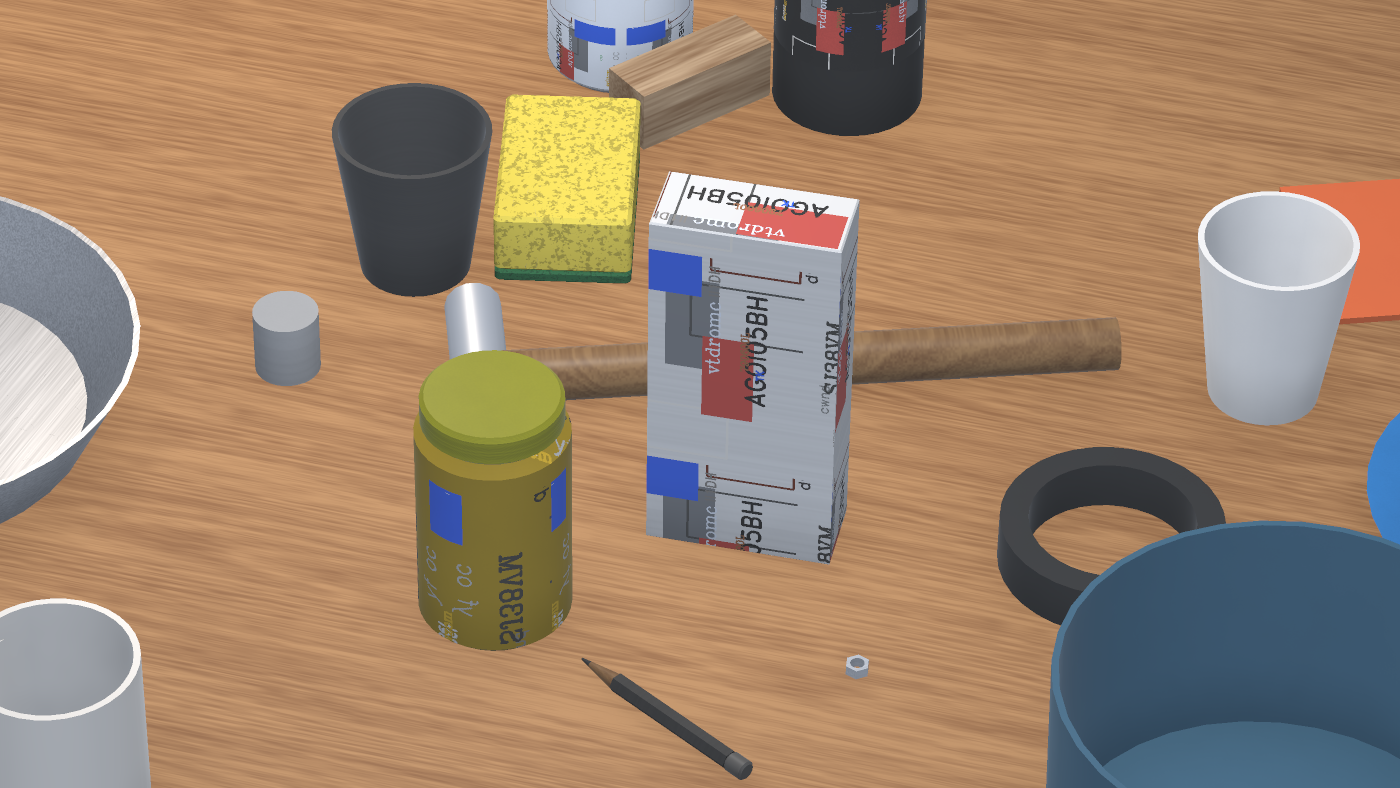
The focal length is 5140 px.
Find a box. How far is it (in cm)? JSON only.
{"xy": [750, 366], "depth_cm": 225.7}
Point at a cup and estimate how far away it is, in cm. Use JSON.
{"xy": [1272, 301], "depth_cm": 234.1}
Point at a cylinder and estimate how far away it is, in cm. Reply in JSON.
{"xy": [286, 338], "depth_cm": 239.5}
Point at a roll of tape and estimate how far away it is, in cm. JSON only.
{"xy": [1084, 488], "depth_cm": 234.7}
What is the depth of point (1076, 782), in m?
2.077
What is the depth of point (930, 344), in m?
2.406
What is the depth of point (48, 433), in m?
2.379
